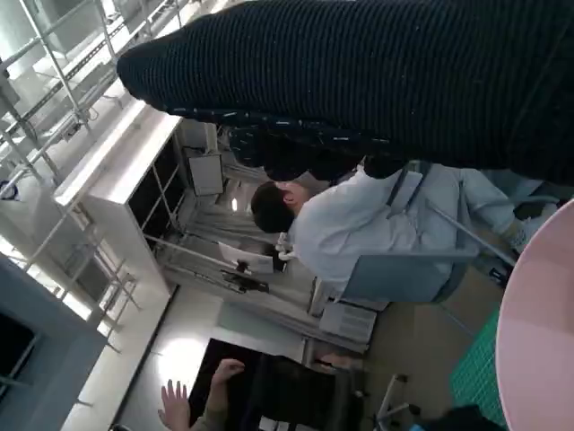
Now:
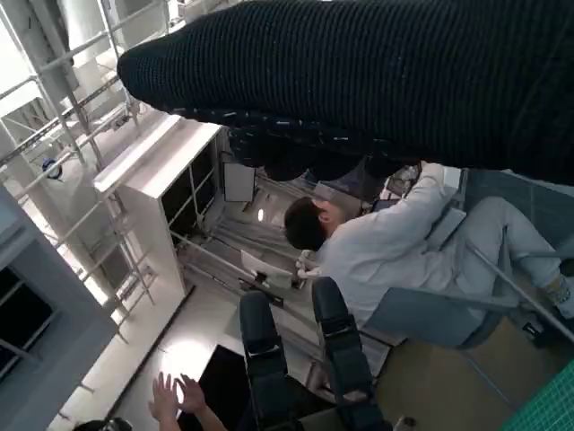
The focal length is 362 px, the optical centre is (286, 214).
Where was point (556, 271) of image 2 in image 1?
[511, 217]
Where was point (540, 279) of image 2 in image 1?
[498, 226]
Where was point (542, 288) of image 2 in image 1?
[500, 234]
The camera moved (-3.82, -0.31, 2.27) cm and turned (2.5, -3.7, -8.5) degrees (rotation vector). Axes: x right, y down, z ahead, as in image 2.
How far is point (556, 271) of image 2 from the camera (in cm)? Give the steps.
Same point in image 1: (511, 217)
Lens distortion: small
With the camera's turn undone = (511, 217) rotated by (-2.5, 3.7, 8.5) degrees = (541, 270)
Shift in x = 541 − 556 = -15 px
Pixels from centre = 541 − 286 = 255 px
Depth = (focal length × move right − pixels from centre × move ahead) / shift = (362 × (-3.82) − 255 × 2.27) / (-15) = (-1382.84 − 578.85) / (-15) = -1961.69 / (-15) = 130.8 cm
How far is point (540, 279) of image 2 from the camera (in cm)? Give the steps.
Same point in image 1: (498, 226)
Lens distortion: small
With the camera's turn undone = (498, 226) rotated by (-2.5, 3.7, 8.5) degrees = (526, 277)
Shift in x = 526 − 540 = -14 px
Pixels from centre = 526 − 286 = 240 px
Depth = (focal length × move right − pixels from centre × move ahead) / shift = (362 × (-3.82) − 240 × 2.27) / (-14) = (-1382.84 − 544.8) / (-14) = -1927.64 / (-14) = 137.7 cm
